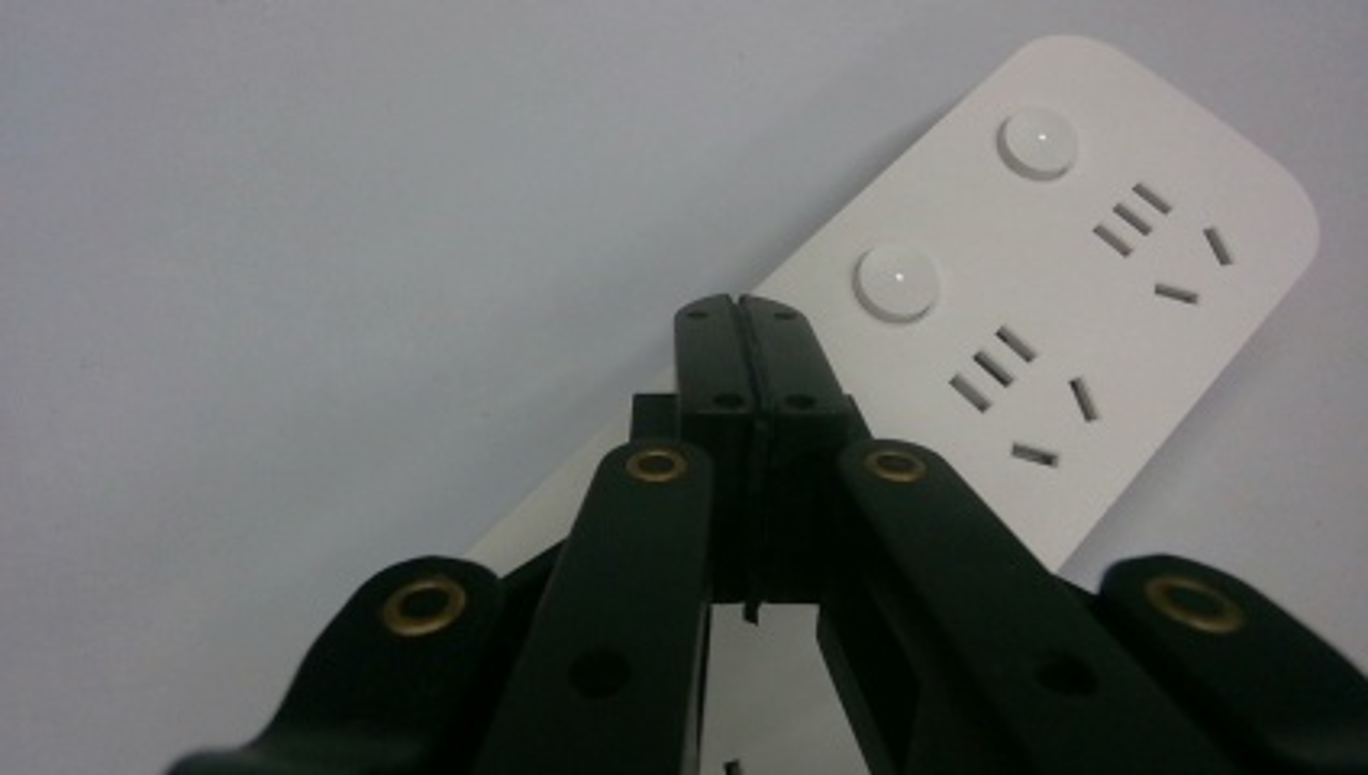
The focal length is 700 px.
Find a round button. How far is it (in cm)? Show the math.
Location: (898, 282)
Edges: (853, 284), (937, 284)
Size in pixels = 937 − 853 = 84 px
Real size ≈ 1.5 cm
Depth = focal length × real size / size in pixels = 700 × 1.5 / 84 = 12.5 cm
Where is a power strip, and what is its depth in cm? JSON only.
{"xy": [1098, 292], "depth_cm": 12.3}
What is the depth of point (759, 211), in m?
0.163
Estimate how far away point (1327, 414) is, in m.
0.148
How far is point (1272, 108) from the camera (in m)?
0.174
